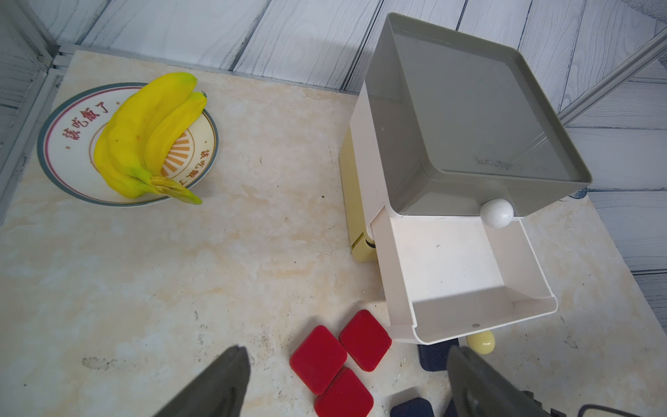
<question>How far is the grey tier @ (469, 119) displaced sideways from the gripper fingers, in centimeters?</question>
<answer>right: 12.8 centimeters</answer>
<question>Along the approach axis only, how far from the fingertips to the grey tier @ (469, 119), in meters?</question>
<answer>0.188 meters</answer>
